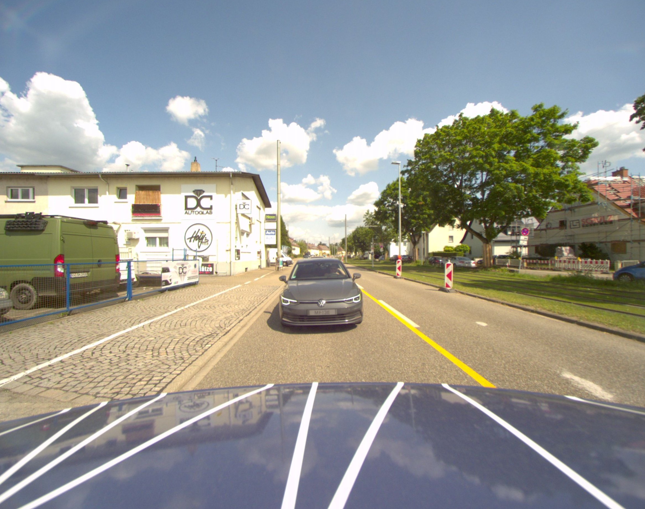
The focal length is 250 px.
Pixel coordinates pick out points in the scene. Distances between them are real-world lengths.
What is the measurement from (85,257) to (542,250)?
4050 centimetres

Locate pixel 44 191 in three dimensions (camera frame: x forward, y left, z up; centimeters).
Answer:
(1739, 1968, 448)

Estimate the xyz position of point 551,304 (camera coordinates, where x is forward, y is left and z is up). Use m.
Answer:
(8.47, -7.48, -1.64)

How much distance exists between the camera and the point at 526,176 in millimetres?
18818

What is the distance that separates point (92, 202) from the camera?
810 inches

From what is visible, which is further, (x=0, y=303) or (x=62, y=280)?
(x=62, y=280)

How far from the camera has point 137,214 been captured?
17400 millimetres

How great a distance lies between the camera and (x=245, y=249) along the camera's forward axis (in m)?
20.7

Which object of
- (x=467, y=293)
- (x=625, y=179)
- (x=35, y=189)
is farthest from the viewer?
(x=625, y=179)

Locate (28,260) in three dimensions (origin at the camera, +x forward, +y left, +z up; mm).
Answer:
(6382, 7669, -171)

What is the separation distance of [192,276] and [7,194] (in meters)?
18.0

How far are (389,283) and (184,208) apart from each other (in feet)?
48.6

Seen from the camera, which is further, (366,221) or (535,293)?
(366,221)

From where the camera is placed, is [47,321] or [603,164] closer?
[47,321]

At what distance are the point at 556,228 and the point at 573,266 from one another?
10260 millimetres

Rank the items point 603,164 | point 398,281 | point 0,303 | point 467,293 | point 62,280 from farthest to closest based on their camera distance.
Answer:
1. point 603,164
2. point 398,281
3. point 467,293
4. point 62,280
5. point 0,303

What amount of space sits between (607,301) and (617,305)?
1.03 m

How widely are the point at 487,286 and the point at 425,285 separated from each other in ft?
10.2

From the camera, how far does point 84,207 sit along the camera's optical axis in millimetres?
17411

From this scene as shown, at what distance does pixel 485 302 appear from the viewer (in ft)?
28.1

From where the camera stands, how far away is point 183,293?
1020 cm

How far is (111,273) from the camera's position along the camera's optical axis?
7168mm

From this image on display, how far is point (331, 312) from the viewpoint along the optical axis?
4724 millimetres
